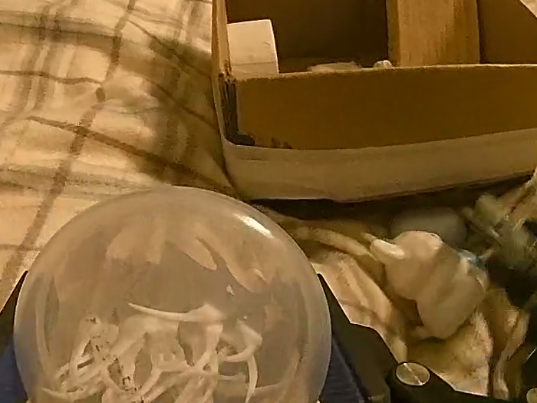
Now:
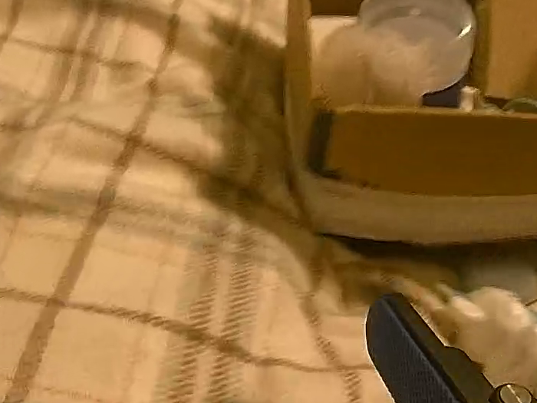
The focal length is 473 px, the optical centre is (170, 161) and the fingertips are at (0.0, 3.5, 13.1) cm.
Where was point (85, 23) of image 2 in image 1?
[42, 49]
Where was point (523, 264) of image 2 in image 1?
[449, 214]
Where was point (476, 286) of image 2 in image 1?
[399, 232]
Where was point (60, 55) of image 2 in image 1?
[21, 77]
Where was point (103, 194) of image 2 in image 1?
[59, 172]
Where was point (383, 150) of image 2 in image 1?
[287, 113]
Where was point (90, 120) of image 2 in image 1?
[47, 118]
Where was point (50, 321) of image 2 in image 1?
[19, 260]
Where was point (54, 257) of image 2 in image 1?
[21, 220]
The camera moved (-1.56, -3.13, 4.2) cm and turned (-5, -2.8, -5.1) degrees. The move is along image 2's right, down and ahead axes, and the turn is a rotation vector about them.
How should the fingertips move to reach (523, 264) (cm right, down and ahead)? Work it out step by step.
Same point in image 1: (449, 214)
Lens distortion: too large to triangulate
Estimated depth ≈ 21.0 cm
Right of the camera ≈ 20.2 cm
Down from the camera ≈ 5.9 cm
From the fingertips = (right, down, depth) - fingertips = (20.2, 5.9, 21.0) - (0.0, 3.5, 13.1) = (20.2, 2.4, 7.9) cm
If I closed now, would that point be between the fingertips? no
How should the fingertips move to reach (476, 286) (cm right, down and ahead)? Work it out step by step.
Same point in image 1: (399, 232)
Lens distortion: too large to triangulate
Estimated depth ≈ 20.8 cm
Right of the camera ≈ 16.4 cm
Down from the camera ≈ 6.7 cm
From the fingertips = (right, down, depth) - fingertips = (16.4, 6.7, 20.8) - (0.0, 3.5, 13.1) = (16.4, 3.2, 7.7) cm
If I closed now, would that point be between the fingertips? no
